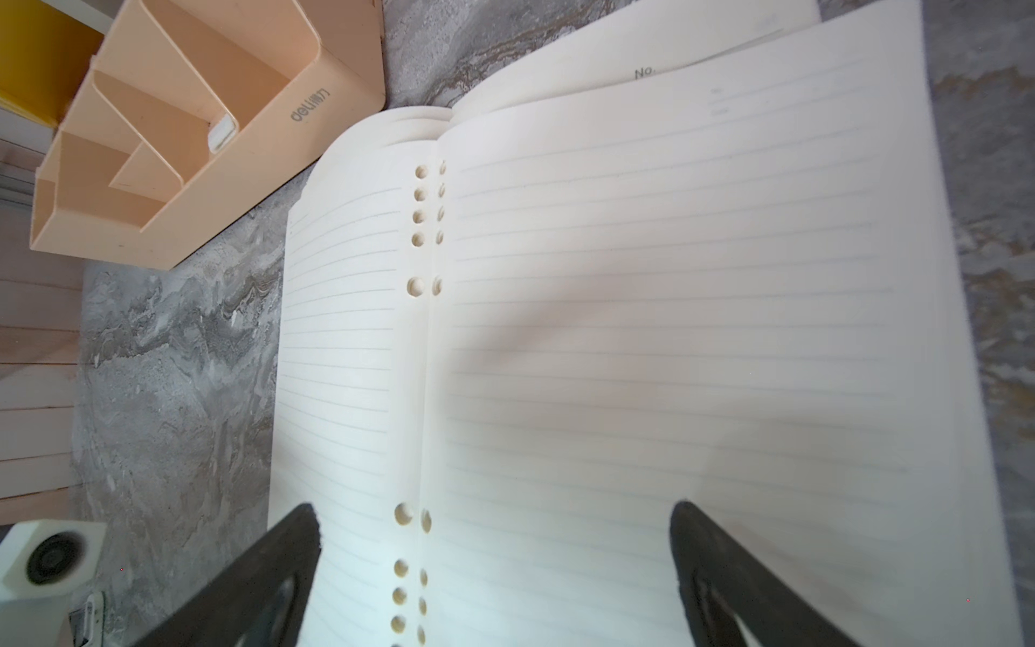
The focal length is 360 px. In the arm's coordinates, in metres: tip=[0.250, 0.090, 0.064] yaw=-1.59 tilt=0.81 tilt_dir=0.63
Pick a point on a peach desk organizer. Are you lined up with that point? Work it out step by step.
Peach desk organizer: pixel (168, 139)
Going straight down, the gripper lands at: (573, 478)
Offset right in the picture ≈ -0.276 m
Offset up in the picture ≈ 0.194 m
Picture right, in the arm's axes = (cos(yaw), sin(yaw)) = (cos(-1.59), sin(-1.59)) = (-0.019, -1.000)
Picture up, in the arm's axes = (-sin(yaw), cos(yaw)) = (1.000, -0.019)
Move = offset right · picture right + offset up · picture up = -0.276 · (-0.019, -1.000) + 0.194 · (1.000, -0.019) = (0.199, 0.272) m
Target = tip + move = (0.250, 0.090) + (0.199, 0.272) = (0.449, 0.362) m
Distance to move = √(0.199² + 0.272²) = 0.337 m
Lined up (within 0.02 m)? 0.337 ≥ 0.02, so no
